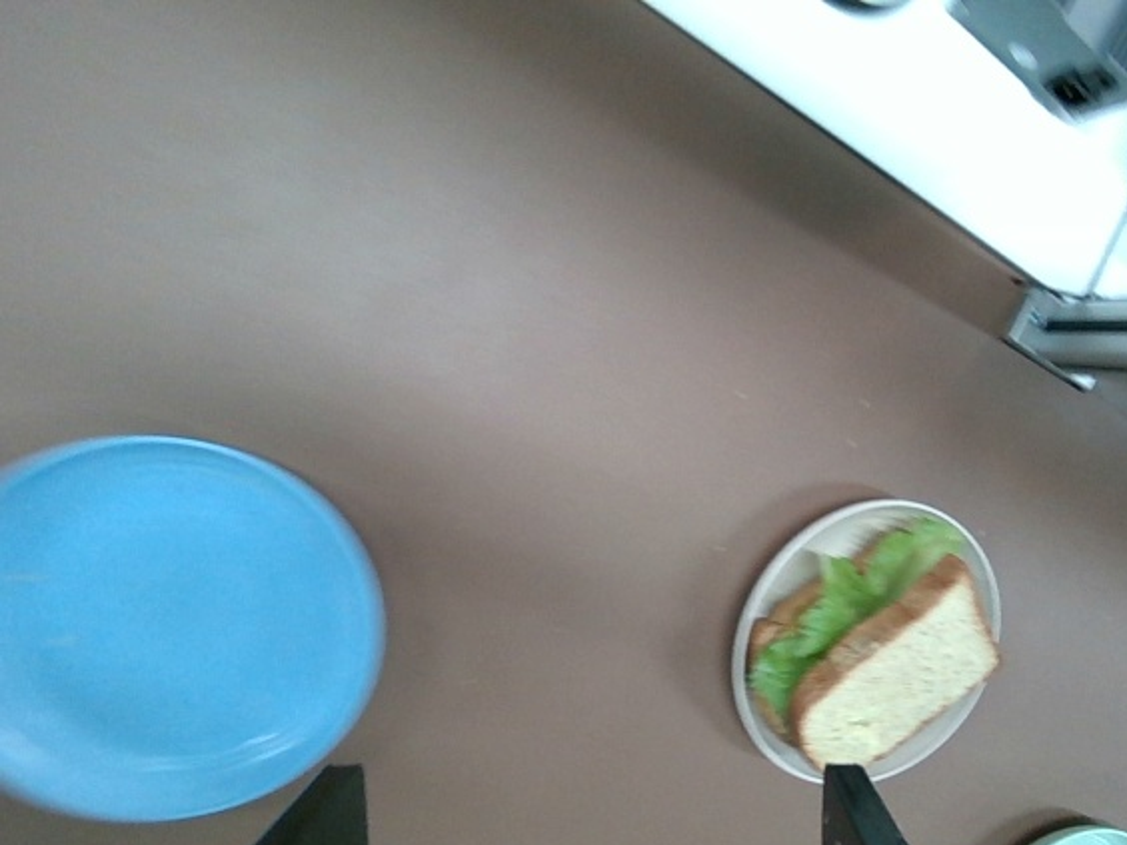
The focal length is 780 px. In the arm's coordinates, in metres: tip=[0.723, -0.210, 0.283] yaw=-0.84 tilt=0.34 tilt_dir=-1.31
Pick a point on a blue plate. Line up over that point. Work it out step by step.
Blue plate: at (170, 620)
Spot straight below the gripper: (472, 483)
Gap right in the image ≈ -0.158 m
Gap up in the image ≈ -0.057 m
Image right, in the arm's axes = (cos(yaw), sin(yaw)) = (cos(-0.84), sin(-0.84)) = (0.667, -0.745)
Image up, in the arm's axes = (-sin(yaw), cos(yaw)) = (0.745, 0.667)
Move = gap right × image right + gap up × image up = -0.158 × (0.667, -0.745) + (-0.057) × (0.745, 0.667) = (-0.148, 0.080) m
New position = tip + move = (0.723, -0.210) + (-0.148, 0.080) = (0.575, -0.130) m
Length of the move = √((-0.148)² + 0.080²) = 0.168 m
Lined up before the move (within 0.02 m)? 0.168 ≥ 0.02, so no
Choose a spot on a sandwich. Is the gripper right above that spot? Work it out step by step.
Sandwich: at (880, 650)
Spot straight below the gripper: (472, 483)
Gap right in the image ≈ 0.225 m
Gap up in the image ≈ -0.106 m
Image right, in the arm's axes = (cos(yaw), sin(yaw)) = (cos(-0.84), sin(-0.84)) = (0.667, -0.745)
Image up, in the arm's axes = (-sin(yaw), cos(yaw)) = (0.745, 0.667)
Move = gap right × image right + gap up × image up = 0.225 × (0.667, -0.745) + (-0.106) × (0.745, 0.667) = (0.071, -0.238) m
New position = tip + move = (0.723, -0.210) + (0.071, -0.238) = (0.794, -0.448) m
Length of the move = √(0.071² + (-0.238)²) = 0.248 m
Lined up (within 0.02 m)? 0.248 ≥ 0.02, so no
